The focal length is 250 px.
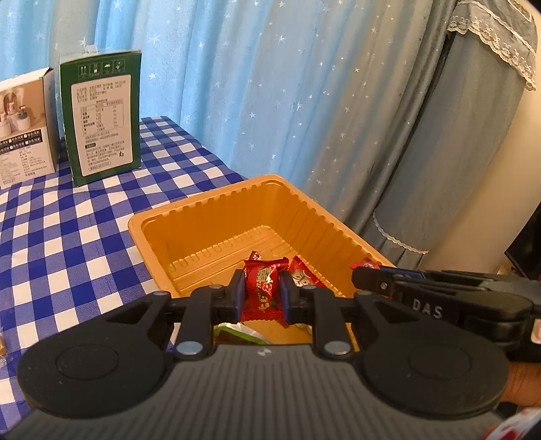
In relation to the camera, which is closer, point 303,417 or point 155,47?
point 303,417

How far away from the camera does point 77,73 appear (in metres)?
0.231

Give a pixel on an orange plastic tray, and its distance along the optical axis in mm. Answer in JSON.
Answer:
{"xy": [216, 216], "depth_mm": 296}

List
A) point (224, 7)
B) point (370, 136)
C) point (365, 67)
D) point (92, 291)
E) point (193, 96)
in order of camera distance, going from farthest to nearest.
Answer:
point (370, 136) → point (365, 67) → point (193, 96) → point (224, 7) → point (92, 291)

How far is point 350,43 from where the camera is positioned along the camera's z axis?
2.358ft

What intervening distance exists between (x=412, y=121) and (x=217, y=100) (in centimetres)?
81.8

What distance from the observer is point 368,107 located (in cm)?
91.3

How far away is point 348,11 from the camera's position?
0.613 metres

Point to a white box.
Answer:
[23,132]

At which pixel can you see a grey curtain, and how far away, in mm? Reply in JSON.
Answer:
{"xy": [456, 152], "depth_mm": 751}

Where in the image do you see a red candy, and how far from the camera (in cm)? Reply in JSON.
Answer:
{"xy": [262, 292], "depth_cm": 13.8}

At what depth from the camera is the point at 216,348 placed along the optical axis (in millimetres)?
60

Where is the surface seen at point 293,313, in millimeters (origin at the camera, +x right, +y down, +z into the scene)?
(12, 40, 95)

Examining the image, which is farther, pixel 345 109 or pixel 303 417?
pixel 345 109

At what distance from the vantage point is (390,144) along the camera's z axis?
1.013 metres

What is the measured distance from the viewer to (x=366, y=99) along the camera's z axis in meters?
0.898

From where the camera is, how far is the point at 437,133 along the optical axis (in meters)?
0.792

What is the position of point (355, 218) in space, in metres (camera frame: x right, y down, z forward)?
(0.484, 0.025, 1.268)

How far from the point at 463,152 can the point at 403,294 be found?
0.975 m

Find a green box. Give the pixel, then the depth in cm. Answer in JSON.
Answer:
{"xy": [101, 118], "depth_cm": 29.9}

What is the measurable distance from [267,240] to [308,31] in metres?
0.666

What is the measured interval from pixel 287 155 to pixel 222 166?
0.538 meters
